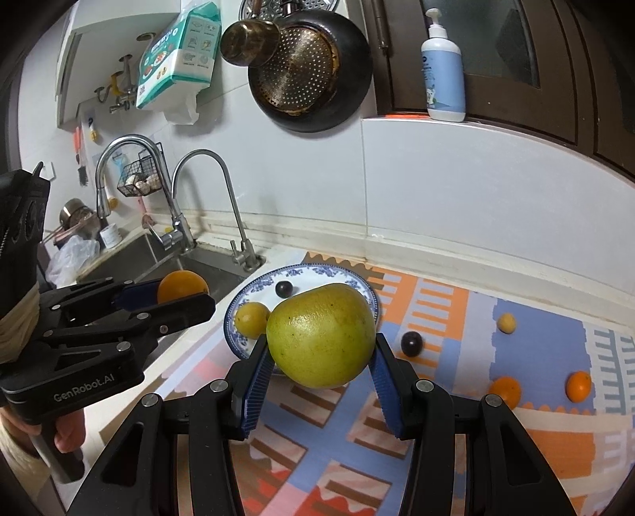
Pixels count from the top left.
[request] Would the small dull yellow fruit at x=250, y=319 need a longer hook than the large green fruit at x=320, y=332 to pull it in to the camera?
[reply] yes
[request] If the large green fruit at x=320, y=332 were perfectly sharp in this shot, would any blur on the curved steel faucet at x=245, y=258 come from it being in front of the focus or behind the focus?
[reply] behind the focus
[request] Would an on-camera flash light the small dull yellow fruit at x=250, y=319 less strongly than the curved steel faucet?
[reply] no
